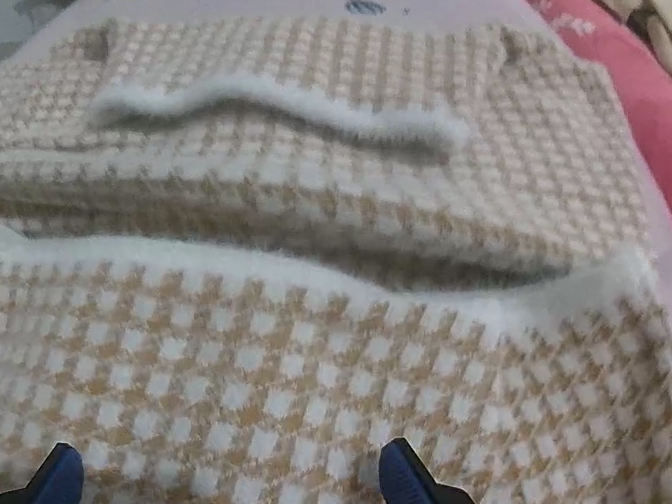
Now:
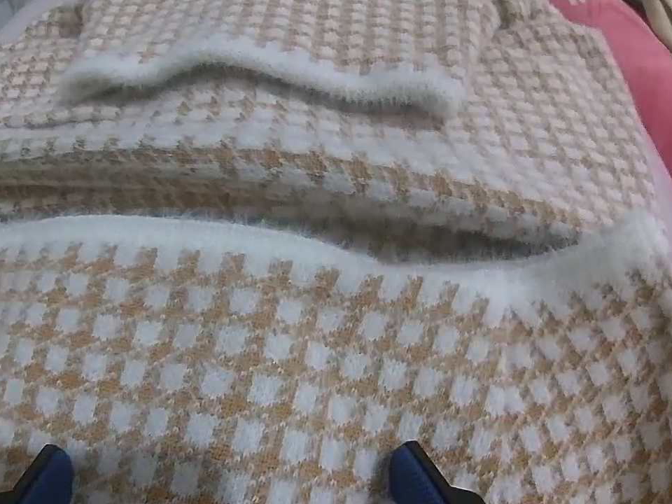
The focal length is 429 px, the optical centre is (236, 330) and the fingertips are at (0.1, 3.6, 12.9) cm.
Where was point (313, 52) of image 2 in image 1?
[329, 90]
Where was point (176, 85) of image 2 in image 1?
[199, 116]
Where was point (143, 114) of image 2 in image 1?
[167, 142]
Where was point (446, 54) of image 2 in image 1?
[453, 92]
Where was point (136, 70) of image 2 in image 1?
[163, 101]
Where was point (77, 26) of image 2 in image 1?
[102, 50]
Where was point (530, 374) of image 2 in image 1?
[522, 395]
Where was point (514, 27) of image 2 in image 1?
[520, 62]
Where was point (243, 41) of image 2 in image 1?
[264, 77]
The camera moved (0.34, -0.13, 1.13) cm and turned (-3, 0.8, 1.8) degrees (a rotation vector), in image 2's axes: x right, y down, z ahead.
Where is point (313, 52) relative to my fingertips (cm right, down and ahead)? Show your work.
Match in image 1: (329, 90)
Lens distortion: too large to triangulate
Estimated depth ≈ 14.4 cm
Right of the camera ≈ 3.1 cm
Down from the camera ≈ -11.2 cm
From the fingertips = (right, down, depth) - fingertips = (3.1, -11.2, 14.4) - (0.1, 3.6, 12.9) = (3.0, -14.8, 1.5) cm
Would the fingertips close on that exact spot? no
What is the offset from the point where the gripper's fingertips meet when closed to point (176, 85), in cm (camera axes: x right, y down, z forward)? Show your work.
Match in image 1: (199, 116)
Lens distortion: too large to triangulate
Estimated depth ≈ 15.2 cm
Right of the camera ≈ -2.4 cm
Down from the camera ≈ -9.9 cm
From the fingertips = (right, down, depth) - fingertips = (-2.4, -9.9, 15.2) - (0.1, 3.6, 12.9) = (-2.5, -13.5, 2.3) cm
Would the fingertips close on that exact spot? no
